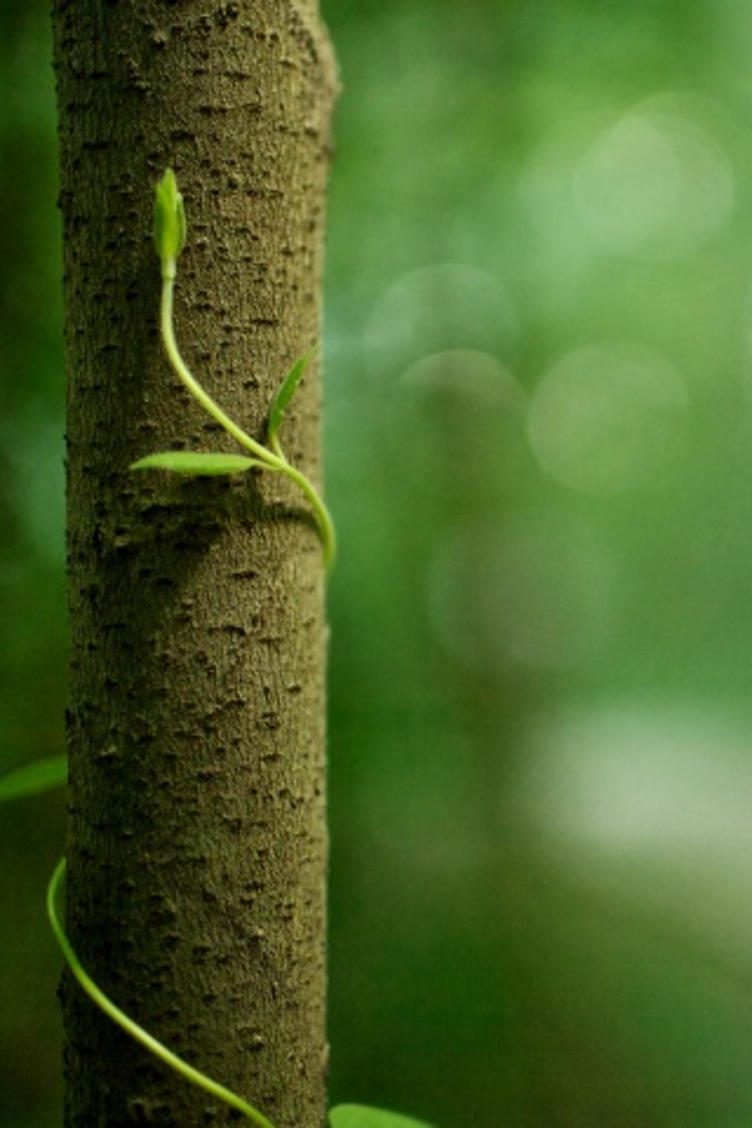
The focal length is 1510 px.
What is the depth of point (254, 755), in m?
0.384
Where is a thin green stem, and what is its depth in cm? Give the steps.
Location: (233, 426)
Endpoints: (163, 262), (334, 553)
Apparent span = √((334 − 163)² + (553 − 262)²) = 338 px
Actual span ≈ 8.5 cm
Depth = focal length × actual span / apparent span = 1510 × 8.5 / 338 = 38.0 cm
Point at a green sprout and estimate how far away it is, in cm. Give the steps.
Location: (222, 461)
Endpoints: (156, 193), (330, 565)
Apparent span = √((330 − 156)² + (565 − 193)²) = 411 px
Actual span ≈ 9.9 cm
Depth = focal length × actual span / apparent span = 1510 × 9.9 / 411 = 36.4 cm
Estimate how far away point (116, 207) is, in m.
0.379
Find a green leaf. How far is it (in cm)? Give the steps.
Location: (196, 464)
Endpoints: (132, 464), (259, 464)
Apparent span = 259 − 132 = 127 px
Actual span ≈ 3.0 cm
Depth = focal length × actual span / apparent span = 1510 × 3.0 / 127 = 35.7 cm
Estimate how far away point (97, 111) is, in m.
0.381
